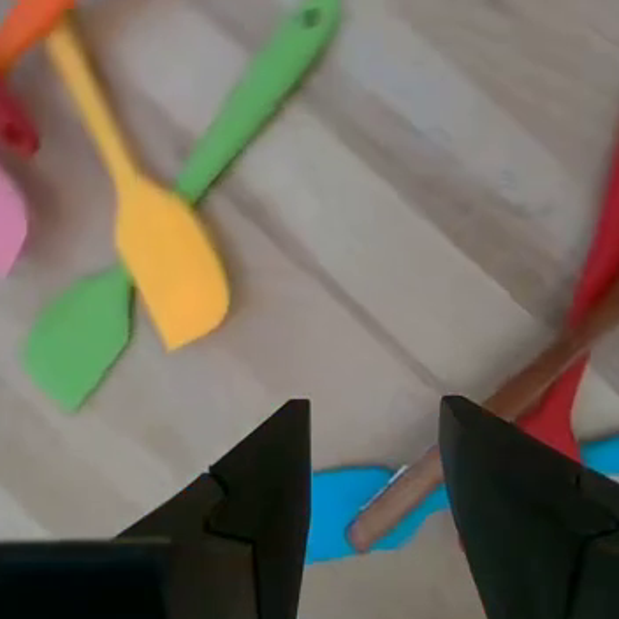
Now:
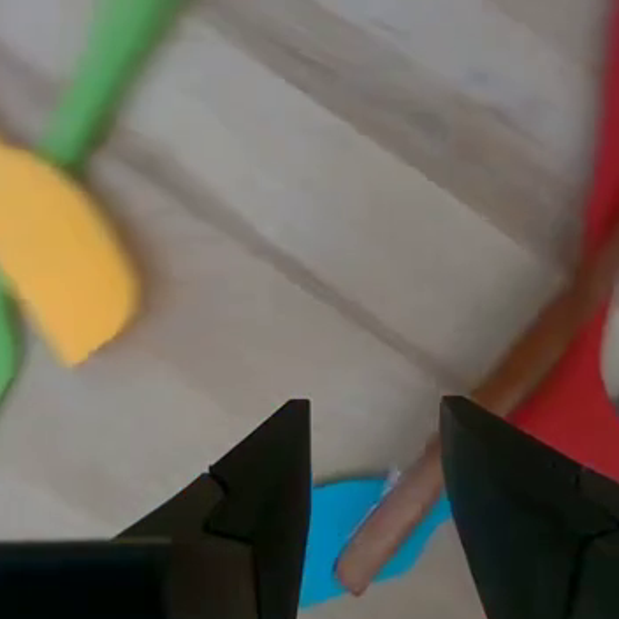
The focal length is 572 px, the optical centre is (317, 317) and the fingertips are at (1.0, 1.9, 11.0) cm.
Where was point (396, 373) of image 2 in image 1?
[414, 392]
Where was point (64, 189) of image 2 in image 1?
[186, 219]
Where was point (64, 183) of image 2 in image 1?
[187, 215]
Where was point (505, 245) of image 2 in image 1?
[513, 308]
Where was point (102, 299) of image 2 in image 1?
[200, 305]
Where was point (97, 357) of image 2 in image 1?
[188, 348]
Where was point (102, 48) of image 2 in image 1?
[231, 125]
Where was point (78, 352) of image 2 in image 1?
[174, 342]
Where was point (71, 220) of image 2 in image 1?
[187, 242]
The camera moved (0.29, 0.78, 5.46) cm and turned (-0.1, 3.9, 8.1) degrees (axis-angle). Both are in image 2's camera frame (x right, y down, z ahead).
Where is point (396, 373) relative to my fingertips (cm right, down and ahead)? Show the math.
Same point in image 1: (414, 392)
Lens distortion: small
Corrected for the turn = (414, 392) rotated by (0.1, -3.9, -8.1) degrees = (384, 379)
Shift in x = 384 - 396 = -12 px
Pixels from centre = 384 - 317 = 67 px
Depth = (focal length × move right - pixels from centre × move ahead) / shift = (572 × 0.29 - 67 × 5.46) / (-12) = (165.88 - 365.82) / (-12) = -199.94 / (-12) = 16.7 cm
Right of the camera = (x - centre x) × depth / focal length = (396 - 317) × 16.7 / 572 = 2.3 cm
Down from the camera = (y - centre y) × depth / focal length = (373 - 317) × 16.7 / 572 = 1.6 cm
From the fingertips = (right, down, depth) - fingertips = (2.3, 1.6, 16.7) - (1.0, 1.9, 11.0) = (1.3, -0.3, 5.7) cm
Between the fingers? no
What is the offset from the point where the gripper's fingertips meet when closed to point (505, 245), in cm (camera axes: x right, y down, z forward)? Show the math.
Same point in image 1: (513, 308)
Lens distortion: small
Corrected for the turn = (513, 308) rotated by (0.1, -3.9, -8.1) degrees = (467, 283)
Shift in x = 467 - 505 = -38 px
Pixels from centre = 467 - 317 = 150 px
Depth = (focal length × move right - pixels from centre × move ahead) / shift = (572 × 0.29 - 150 × 5.46) / (-38) = (165.88 - 819) / (-38) = -653.12 / (-38) = 17.2 cm
Right of the camera = (x - centre x) × depth / focal length = (505 - 317) × 17.2 / 572 = 5.7 cm
Down from the camera = (y - centre y) × depth / focal length = (245 - 317) × 17.2 / 572 = -2.2 cm
From the fingertips = (right, down, depth) - fingertips = (5.7, -2.2, 17.2) - (1.0, 1.9, 11.0) = (4.7, -4.1, 6.2) cm
Between the fingers? no
